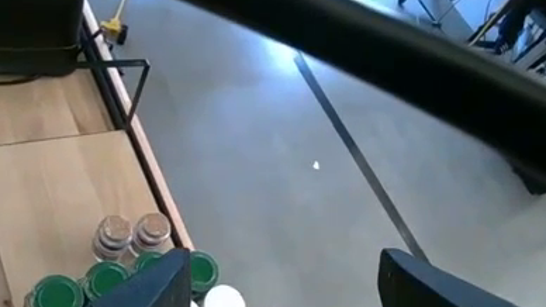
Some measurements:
Q1. For the fingers to point straight at the green-lidded jar located at x=106, y=273, how much horizontal and vertical travel is needed? Roughly is fine.
A1. left: 141mm / down: 167mm

Q2. Does the end effector need a leftward or rightward shift to align with the small jar located at x=113, y=237?
A2. left

Q3. How far do the arm's fingertips sit from the green-labelled jar located at x=203, y=265? Roughly is fine.
A3. 375mm

Q4. How much approach distance remains between the fingertips and the green-lidded jar located at x=106, y=273? Roughly is fine.
A4. 274mm

